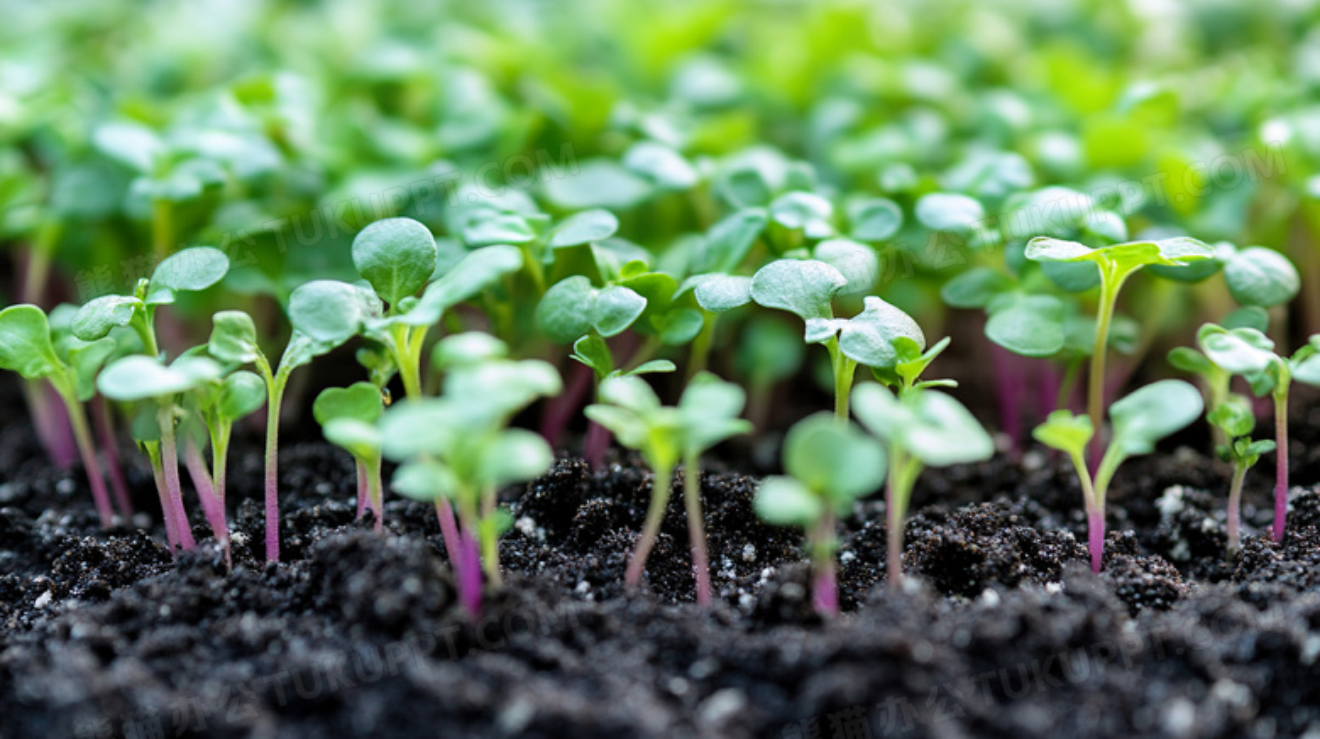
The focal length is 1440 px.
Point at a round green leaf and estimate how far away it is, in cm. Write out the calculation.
Position in the image: (395, 257)
Edge pixels: (371, 224), (418, 288)
Size in pixels = sqrt((418 - 371)^2 + (288 - 224)^2) = 79 px
True size: about 1.3 cm
Distance = focal length * true size / size in pixels = 1440 * 1.3 / 79 = 23.7 cm
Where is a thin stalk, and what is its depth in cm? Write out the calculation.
Position in the image: (696, 526)
Edge pixels: (689, 452), (704, 606)
Size in pixels = sqrt((704 - 689)^2 + (606 - 452)^2) = 155 px
True size: about 2.4 cm
Distance = focal length * true size / size in pixels = 1440 * 2.4 / 155 = 22.3 cm
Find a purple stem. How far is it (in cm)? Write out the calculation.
Position in the image: (1280, 465)
Edge pixels: (1280, 540), (1281, 396)
Size in pixels = sqrt((1281 - 1280)^2 + (540 - 396)^2) = 144 px
True size: about 2.5 cm
Distance = focal length * true size / size in pixels = 1440 * 2.5 / 144 = 25.0 cm
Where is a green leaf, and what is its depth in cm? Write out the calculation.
Position in the image: (923, 425)
Edge pixels: (853, 399), (994, 450)
Size in pixels = sqrt((994 - 853)^2 + (450 - 399)^2) = 150 px
True size: about 2.0 cm
Distance = focal length * true size / size in pixels = 1440 * 2.0 / 150 = 19.2 cm
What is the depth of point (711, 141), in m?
0.310
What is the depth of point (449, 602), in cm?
21.6
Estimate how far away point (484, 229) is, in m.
0.252
